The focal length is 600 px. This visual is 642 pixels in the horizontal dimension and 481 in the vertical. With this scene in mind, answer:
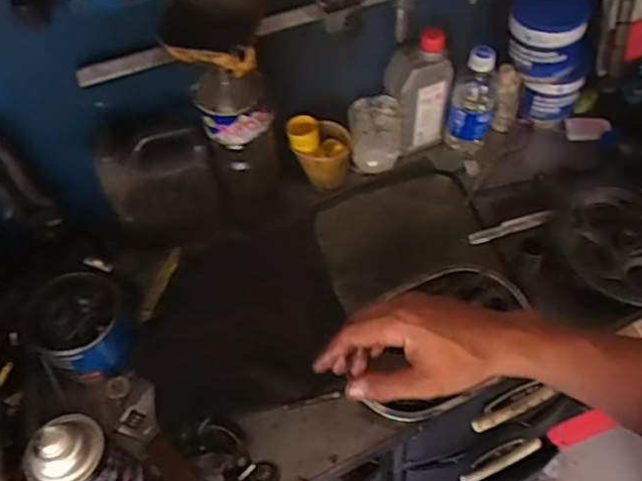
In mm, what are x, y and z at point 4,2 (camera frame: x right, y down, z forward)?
(-282, -212, 559)

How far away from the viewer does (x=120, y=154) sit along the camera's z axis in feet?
2.215

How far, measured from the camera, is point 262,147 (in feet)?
2.362

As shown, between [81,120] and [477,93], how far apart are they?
1.655 ft

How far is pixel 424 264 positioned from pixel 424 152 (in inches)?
8.13

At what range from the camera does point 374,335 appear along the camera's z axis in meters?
0.458

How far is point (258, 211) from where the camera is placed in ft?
2.588

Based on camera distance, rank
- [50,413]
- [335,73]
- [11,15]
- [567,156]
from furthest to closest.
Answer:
[567,156] → [335,73] → [50,413] → [11,15]

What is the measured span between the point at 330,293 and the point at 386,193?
0.175 metres

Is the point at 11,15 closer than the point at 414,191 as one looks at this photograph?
Yes

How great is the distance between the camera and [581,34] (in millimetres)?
770

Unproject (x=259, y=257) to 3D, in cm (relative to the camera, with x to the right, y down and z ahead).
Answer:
(-7.6, 2.2, 75.8)

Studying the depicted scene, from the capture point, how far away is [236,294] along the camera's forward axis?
0.741 meters

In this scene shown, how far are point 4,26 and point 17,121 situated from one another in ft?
0.384

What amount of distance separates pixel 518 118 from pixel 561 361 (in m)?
0.552

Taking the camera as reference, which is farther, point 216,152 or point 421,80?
point 421,80

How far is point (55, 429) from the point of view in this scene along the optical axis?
485 millimetres

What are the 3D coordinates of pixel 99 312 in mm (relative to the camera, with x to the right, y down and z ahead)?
(-244, 81, 677)

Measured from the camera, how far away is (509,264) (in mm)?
735

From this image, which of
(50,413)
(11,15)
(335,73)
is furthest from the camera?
(335,73)

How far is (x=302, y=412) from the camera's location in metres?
0.666

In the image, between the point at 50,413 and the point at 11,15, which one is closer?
the point at 11,15

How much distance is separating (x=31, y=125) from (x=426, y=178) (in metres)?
0.500
